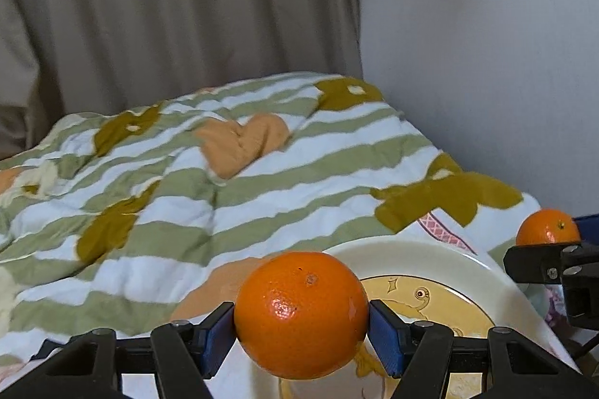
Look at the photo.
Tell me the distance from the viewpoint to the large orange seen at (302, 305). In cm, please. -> Approx. 12.6 centimetres.
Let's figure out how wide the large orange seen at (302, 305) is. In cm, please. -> Approx. 5.2 centimetres.
